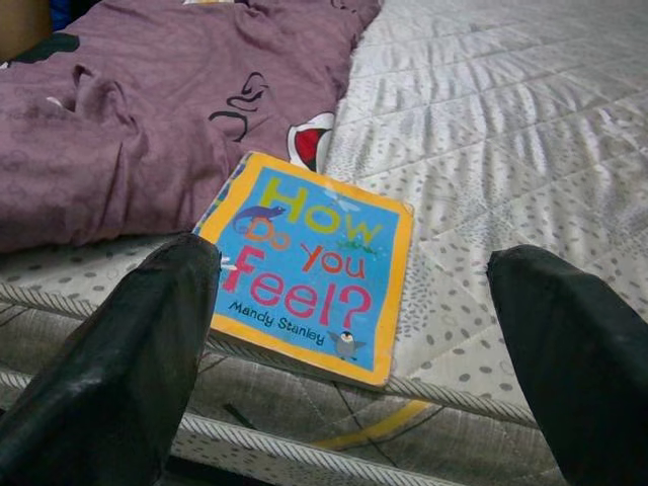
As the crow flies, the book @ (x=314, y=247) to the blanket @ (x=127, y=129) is 18.0 cm.
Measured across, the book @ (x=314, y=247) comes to 16.6 cm.
